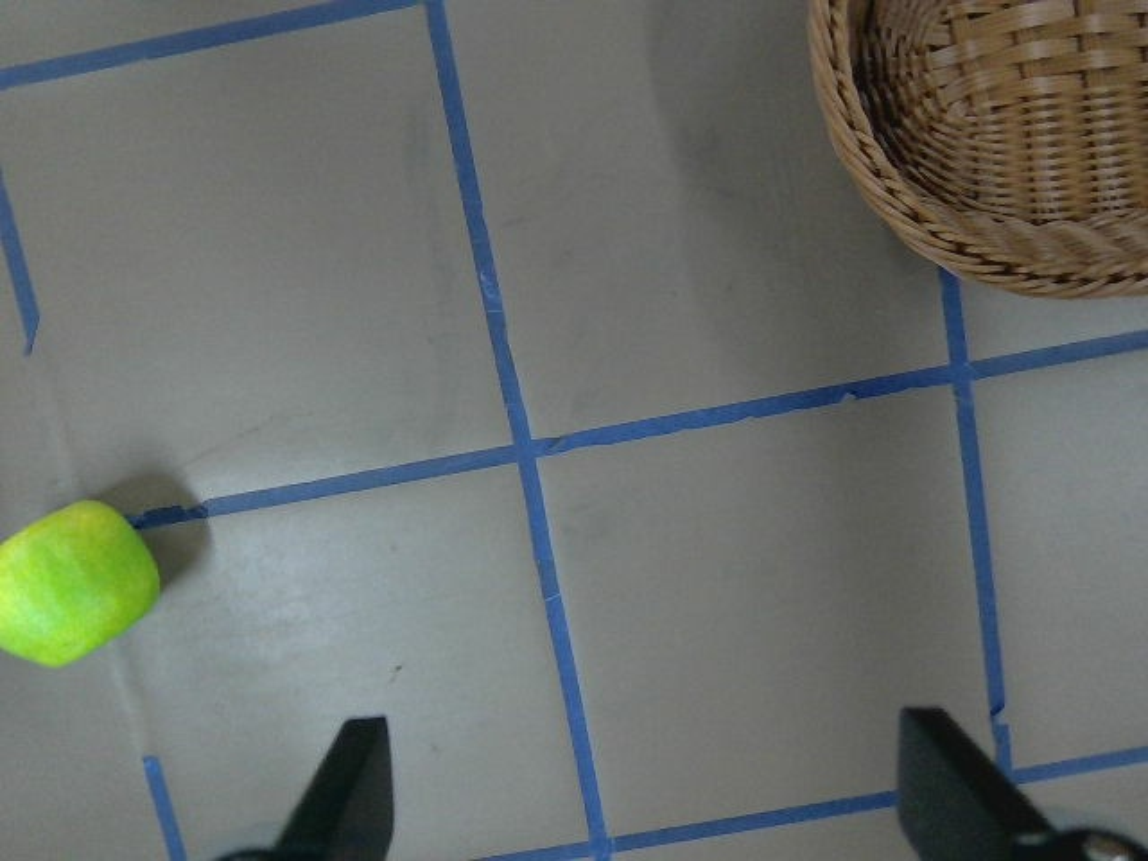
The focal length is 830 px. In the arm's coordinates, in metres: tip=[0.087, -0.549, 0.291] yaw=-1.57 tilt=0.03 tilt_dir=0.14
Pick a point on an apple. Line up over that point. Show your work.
Apple: at (78, 573)
Where the gripper would land: (603, 490)
Error right in the image ≈ -0.254 m
Error up in the image ≈ -0.025 m
Image right, in the arm's axes = (cos(yaw), sin(yaw)) = (cos(-1.57), sin(-1.57)) = (0.001, -1.000)
Image up, in the arm's axes = (-sin(yaw), cos(yaw)) = (1.000, 0.001)
Move = error right × image right + error up × image up = -0.254 × (0.001, -1.000) + (-0.025) × (1.000, 0.001) = (-0.025, 0.254) m
Goal = tip + move = (0.087, -0.549) + (-0.025, 0.254) = (0.062, -0.295) m
Distance to move = √((-0.025)² + 0.254²) = 0.255 m
Lined up before the move (within 0.02 m)? 0.255 ≥ 0.02, so no
